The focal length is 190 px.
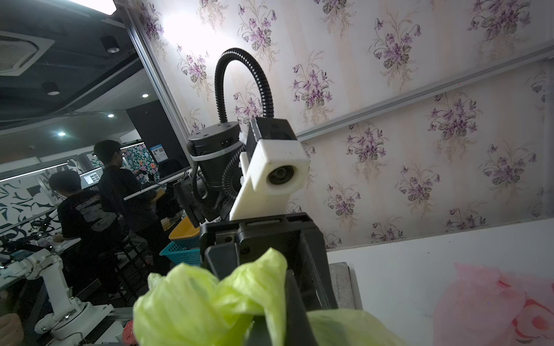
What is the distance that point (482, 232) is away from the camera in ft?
1.728

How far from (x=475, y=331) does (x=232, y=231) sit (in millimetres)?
496

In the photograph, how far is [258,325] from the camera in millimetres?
63

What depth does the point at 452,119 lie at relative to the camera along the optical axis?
530mm

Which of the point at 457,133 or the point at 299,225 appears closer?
the point at 299,225

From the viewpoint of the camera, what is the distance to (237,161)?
192 millimetres

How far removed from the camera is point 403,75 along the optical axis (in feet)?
1.716

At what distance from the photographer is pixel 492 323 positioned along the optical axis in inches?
13.85

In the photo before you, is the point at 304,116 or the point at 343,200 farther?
the point at 343,200

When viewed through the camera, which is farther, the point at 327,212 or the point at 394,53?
the point at 327,212

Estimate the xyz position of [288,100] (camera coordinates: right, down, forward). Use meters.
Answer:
(0.030, -0.209, 0.608)

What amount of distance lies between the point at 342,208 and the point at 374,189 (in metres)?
0.120

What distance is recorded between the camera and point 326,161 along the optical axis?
0.647 meters

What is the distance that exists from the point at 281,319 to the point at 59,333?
1.064 metres

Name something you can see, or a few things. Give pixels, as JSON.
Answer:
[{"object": "crumpled handles", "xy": [195, 306]}]

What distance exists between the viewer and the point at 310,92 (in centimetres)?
58.7

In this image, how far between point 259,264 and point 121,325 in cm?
97.1

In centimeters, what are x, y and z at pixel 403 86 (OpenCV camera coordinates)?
(34.0, -21.7, 53.0)
